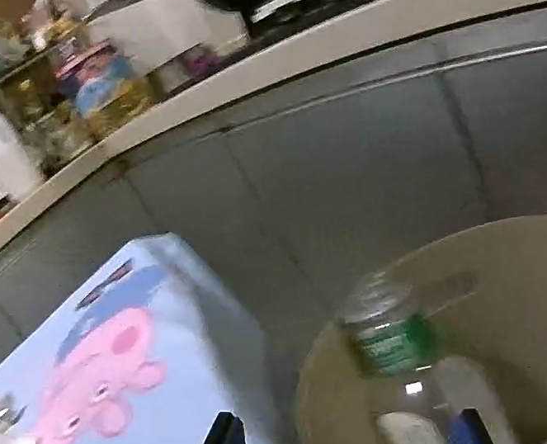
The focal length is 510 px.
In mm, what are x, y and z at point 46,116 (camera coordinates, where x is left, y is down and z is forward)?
(645, -313, 1322)

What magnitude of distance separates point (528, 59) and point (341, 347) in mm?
295

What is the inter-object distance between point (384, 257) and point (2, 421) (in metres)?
0.505

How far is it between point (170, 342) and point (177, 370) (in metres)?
0.038

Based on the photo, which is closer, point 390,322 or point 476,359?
point 390,322

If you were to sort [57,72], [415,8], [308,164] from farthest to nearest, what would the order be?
[57,72]
[308,164]
[415,8]

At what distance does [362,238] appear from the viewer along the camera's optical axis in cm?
67.7

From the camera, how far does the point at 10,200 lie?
3.254 ft

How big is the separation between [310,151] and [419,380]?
1.363ft

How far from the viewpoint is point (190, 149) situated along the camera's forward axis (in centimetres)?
83.9

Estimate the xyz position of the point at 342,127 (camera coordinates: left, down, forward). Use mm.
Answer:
(-79, -112, 586)

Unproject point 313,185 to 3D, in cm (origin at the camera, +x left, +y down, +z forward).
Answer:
(-5.3, -5.0, 68.3)

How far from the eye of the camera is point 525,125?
16.61 inches

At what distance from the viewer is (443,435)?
266 mm

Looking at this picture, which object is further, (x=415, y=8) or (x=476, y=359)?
(x=415, y=8)

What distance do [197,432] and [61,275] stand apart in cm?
81.6

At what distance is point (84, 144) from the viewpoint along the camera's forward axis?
1242 millimetres

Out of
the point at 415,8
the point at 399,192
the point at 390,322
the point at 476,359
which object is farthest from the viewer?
the point at 399,192

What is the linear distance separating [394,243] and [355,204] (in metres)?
0.071

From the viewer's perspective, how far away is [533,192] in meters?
0.455

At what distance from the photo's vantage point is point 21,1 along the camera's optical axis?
1447 mm

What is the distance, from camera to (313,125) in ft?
2.025

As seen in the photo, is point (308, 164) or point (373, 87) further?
point (308, 164)
